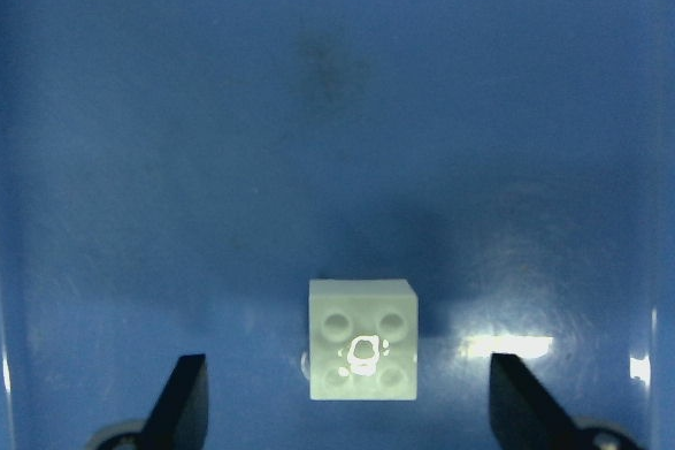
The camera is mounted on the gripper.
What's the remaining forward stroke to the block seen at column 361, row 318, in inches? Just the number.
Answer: 0.3
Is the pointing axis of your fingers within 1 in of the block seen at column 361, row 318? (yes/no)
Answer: Yes.
